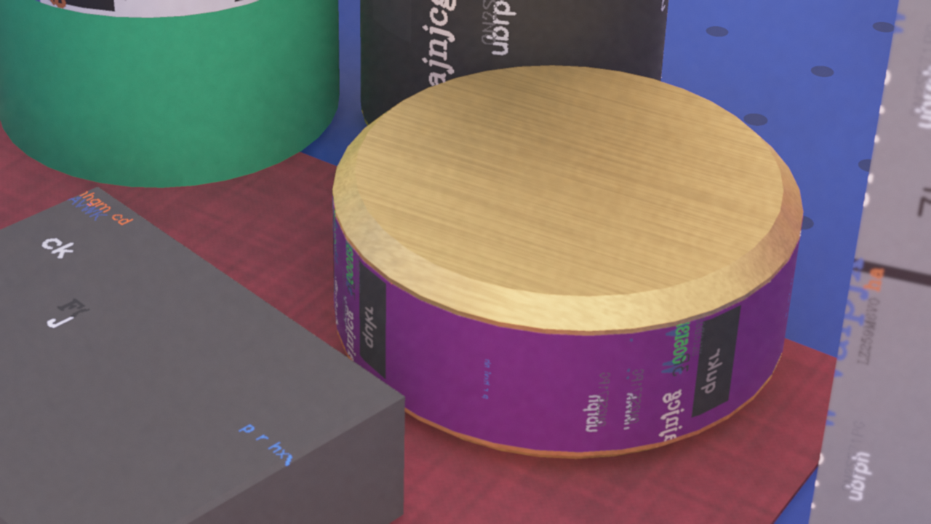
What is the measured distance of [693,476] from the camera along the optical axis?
335 millimetres

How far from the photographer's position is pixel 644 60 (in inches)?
15.87

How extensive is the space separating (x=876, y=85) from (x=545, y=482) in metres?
0.164

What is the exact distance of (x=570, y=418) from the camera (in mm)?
327

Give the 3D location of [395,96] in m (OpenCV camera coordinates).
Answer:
(-0.015, -0.035, 0.405)

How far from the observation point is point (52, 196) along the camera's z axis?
401 mm

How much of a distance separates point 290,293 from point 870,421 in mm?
176

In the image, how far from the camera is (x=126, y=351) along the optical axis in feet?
1.035

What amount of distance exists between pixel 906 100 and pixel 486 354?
0.449 feet

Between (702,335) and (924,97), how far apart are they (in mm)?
132

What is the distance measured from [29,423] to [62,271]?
41 mm

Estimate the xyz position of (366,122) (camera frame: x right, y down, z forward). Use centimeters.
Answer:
(-2.2, -3.0, 42.2)

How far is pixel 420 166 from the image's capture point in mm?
349

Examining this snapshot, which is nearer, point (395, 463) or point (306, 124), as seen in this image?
point (395, 463)

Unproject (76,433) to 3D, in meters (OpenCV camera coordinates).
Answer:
(-0.060, 0.026, 0.299)

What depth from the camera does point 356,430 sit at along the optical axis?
304 mm

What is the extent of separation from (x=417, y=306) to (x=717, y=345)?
0.051 m

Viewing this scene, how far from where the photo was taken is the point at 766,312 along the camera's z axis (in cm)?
33.5

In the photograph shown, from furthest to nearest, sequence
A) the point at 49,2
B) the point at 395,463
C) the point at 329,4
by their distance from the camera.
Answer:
the point at 329,4, the point at 49,2, the point at 395,463

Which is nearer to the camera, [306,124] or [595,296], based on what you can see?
[595,296]

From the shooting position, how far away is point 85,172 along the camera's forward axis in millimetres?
406

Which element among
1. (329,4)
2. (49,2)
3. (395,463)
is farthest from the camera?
(329,4)

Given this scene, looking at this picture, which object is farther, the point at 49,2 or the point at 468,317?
the point at 49,2
